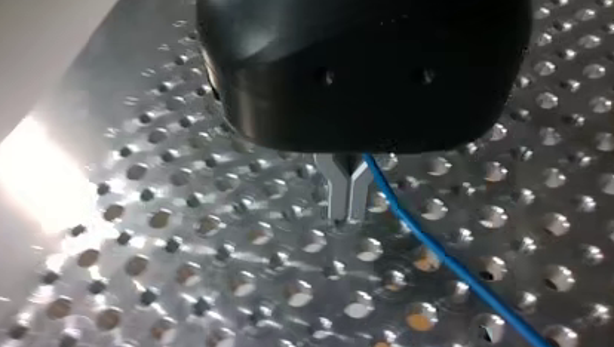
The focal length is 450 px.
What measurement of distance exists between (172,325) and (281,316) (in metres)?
0.04

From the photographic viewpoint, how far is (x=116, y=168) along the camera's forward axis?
0.637ft

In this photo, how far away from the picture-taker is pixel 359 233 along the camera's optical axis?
0.16 metres

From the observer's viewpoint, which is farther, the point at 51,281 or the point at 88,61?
the point at 88,61

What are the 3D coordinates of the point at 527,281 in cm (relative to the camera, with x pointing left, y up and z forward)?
(-7.1, -3.5, 14.3)

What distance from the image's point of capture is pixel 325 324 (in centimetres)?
14.3

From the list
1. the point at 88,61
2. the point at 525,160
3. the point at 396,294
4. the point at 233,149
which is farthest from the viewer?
the point at 88,61

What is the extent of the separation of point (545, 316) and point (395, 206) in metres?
0.06

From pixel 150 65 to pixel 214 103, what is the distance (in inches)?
1.89

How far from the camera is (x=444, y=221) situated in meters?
0.16

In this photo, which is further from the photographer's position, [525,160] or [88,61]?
[88,61]

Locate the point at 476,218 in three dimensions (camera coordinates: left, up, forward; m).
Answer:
(-0.060, -0.016, 0.159)

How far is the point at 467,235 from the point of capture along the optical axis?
0.16 meters

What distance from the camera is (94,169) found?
0.641 feet

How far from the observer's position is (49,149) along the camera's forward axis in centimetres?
20.6

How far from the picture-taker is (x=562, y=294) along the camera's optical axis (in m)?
0.14

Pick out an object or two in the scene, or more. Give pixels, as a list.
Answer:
- blue cable [447,263]

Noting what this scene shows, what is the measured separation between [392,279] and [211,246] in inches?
2.60
